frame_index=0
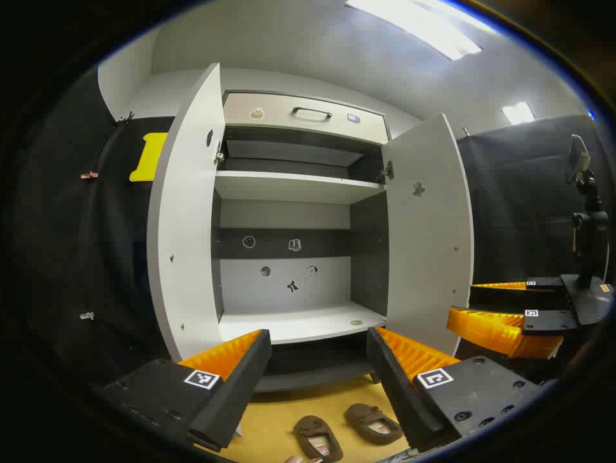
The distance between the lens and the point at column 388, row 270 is 533 millimetres.
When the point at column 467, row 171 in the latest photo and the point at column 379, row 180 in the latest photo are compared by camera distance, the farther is the point at column 467, row 171 in the latest photo.
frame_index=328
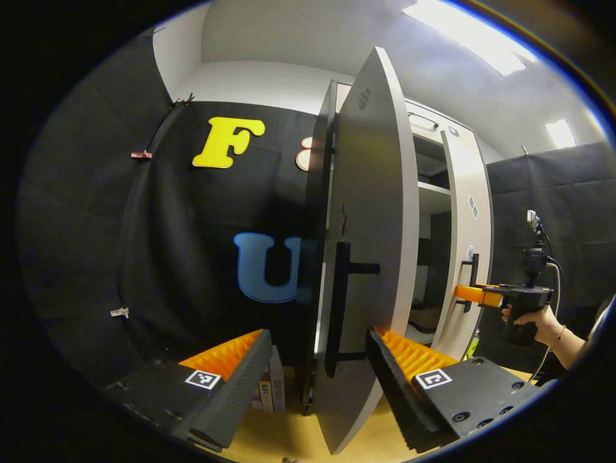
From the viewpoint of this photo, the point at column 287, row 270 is 759 millimetres away.
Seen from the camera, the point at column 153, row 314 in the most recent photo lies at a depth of 541 millimetres.
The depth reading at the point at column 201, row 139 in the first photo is 275 millimetres.
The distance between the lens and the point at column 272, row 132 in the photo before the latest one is 497 millimetres.
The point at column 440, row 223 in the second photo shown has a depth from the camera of 648 millimetres.
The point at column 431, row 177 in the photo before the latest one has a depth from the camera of 372 millimetres.
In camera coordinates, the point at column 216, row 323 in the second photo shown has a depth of 638 millimetres.
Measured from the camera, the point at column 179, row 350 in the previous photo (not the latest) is 161 millimetres away.
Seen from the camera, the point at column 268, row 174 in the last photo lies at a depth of 763 millimetres.
